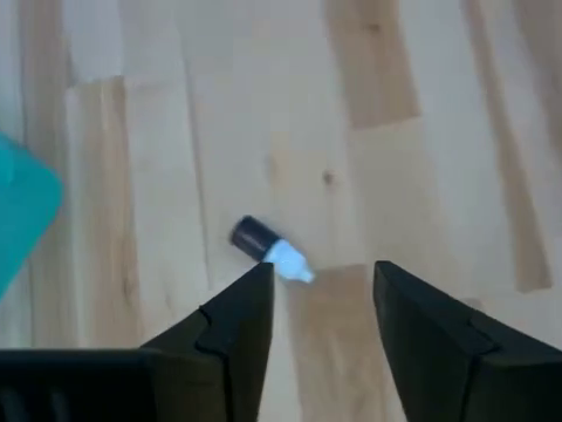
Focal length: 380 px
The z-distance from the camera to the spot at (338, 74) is 9 in.
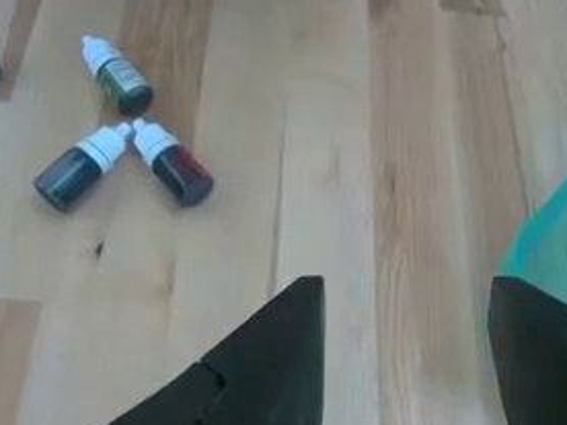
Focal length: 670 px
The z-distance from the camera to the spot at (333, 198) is 12 in.
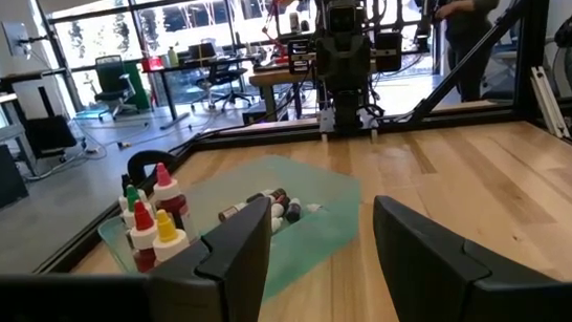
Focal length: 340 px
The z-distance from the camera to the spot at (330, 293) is 13 in.
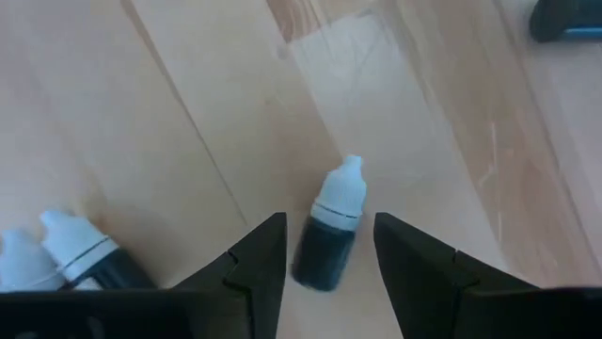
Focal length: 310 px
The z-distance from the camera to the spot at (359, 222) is 5 in.
